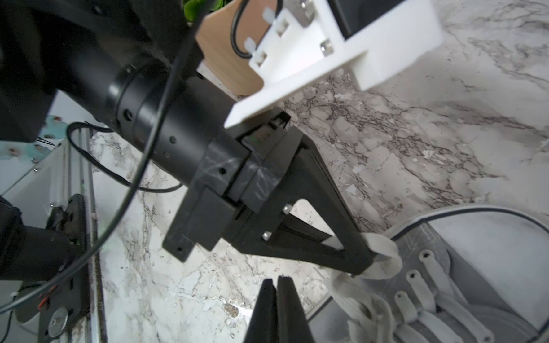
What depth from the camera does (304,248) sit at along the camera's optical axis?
12.3cm

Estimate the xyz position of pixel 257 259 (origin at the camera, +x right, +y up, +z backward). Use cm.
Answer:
(-1.8, -8.9, -22.3)

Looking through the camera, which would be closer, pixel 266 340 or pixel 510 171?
pixel 266 340

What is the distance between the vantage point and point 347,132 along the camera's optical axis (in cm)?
25.0

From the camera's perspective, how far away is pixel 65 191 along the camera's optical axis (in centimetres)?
39.1

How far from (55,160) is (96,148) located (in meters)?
0.12

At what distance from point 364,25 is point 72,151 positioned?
0.60 meters

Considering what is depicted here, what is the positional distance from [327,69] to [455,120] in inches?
8.34

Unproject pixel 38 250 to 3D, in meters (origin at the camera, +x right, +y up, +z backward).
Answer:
(-0.311, -0.097, -0.268)

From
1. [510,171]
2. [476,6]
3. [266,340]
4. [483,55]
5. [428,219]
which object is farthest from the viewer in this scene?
[476,6]

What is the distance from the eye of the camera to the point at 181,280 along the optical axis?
242 mm

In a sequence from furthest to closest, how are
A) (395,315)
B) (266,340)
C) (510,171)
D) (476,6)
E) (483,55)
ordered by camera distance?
(476,6) > (483,55) > (510,171) > (395,315) > (266,340)

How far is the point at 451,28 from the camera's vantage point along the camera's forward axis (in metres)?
0.26

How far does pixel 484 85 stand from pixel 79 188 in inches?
24.34

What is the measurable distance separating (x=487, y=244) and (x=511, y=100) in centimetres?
16.0

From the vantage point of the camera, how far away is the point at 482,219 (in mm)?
144

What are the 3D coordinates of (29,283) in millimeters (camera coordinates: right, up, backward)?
(-321, -138, -266)

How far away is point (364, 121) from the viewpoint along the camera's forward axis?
9.80 inches

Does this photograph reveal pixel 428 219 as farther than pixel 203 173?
Yes

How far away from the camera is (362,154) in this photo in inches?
9.18

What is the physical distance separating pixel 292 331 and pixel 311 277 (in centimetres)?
14.6

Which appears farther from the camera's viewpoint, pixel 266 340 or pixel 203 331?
pixel 203 331

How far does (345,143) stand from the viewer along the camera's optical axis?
0.806ft
